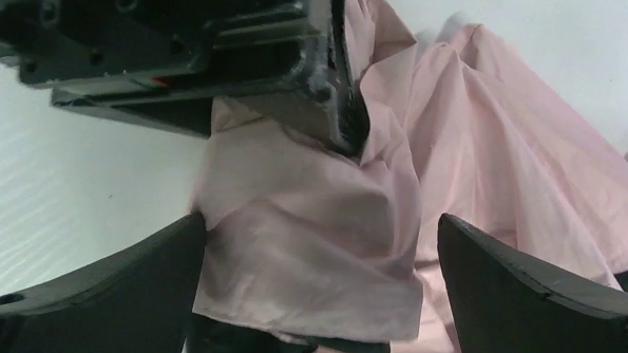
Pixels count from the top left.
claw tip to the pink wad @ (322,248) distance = 0.7 inches
